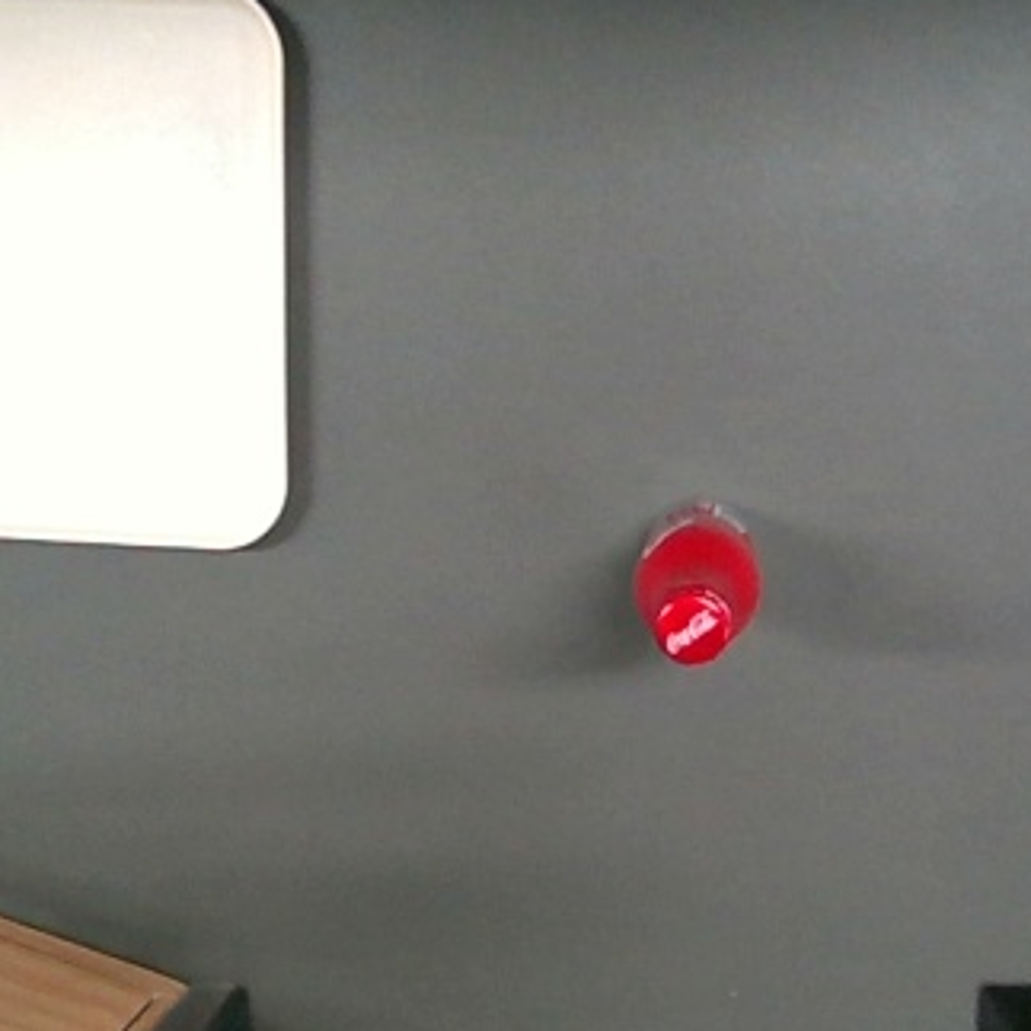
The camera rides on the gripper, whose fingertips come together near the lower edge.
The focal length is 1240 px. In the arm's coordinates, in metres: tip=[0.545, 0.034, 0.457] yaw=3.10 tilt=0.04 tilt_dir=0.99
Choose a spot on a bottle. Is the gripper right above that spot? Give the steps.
Bottle: at (697, 588)
Going straight down, the gripper lands at: (675, 585)
Error right in the picture: about 0.008 m
Error up in the picture: about -0.001 m
Picture right, in the arm's axes = (cos(yaw), sin(yaw)) = (cos(3.10), sin(3.10)) = (-0.999, 0.042)
Picture up, in the arm's axes = (-sin(yaw), cos(yaw)) = (-0.042, -0.999)
Move = error right * picture right + error up * picture up = 0.008 * (-0.999, 0.042) + (-0.001) * (-0.042, -0.999) = (-0.008, 0.001) m
New position = tip + move = (0.545, 0.034) + (-0.008, 0.001) = (0.537, 0.035) m
Length of the move = sqrt((-0.008)^2 + 0.001^2) = 0.008 m
Lined up (within 0.02 m)? 0.008 < 0.02, so yes
